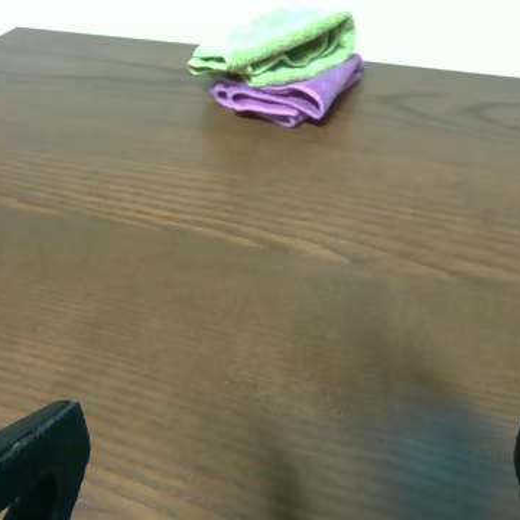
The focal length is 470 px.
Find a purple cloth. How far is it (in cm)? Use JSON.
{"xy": [286, 103], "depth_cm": 43.9}
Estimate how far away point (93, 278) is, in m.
0.312
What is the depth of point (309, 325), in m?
0.286
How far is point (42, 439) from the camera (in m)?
0.080
